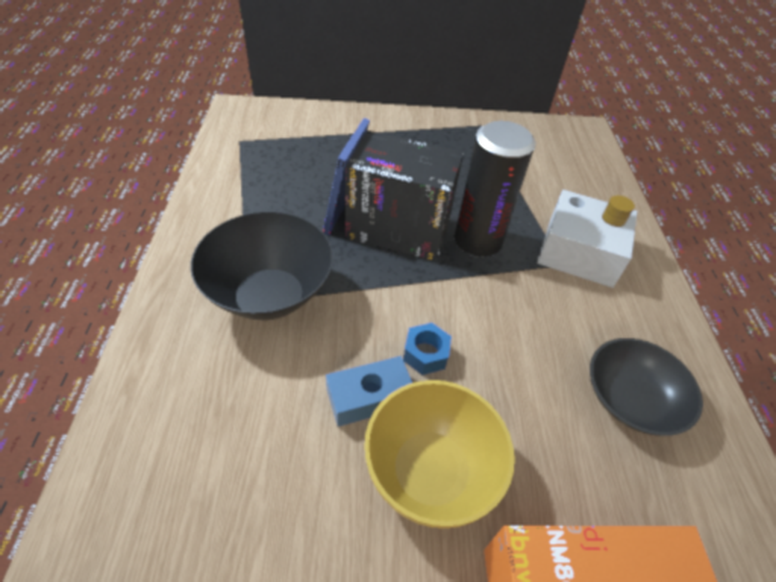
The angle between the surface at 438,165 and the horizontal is 0 deg.
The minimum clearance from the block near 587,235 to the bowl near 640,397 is 0.08 meters.
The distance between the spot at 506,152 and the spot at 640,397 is 0.24 meters.
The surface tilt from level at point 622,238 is 0 deg.
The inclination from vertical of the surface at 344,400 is 89 deg.
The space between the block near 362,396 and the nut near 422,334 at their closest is 0.01 meters.
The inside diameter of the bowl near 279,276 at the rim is 0.12 meters.
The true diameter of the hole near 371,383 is 0.02 meters.
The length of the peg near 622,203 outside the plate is 0.02 meters.
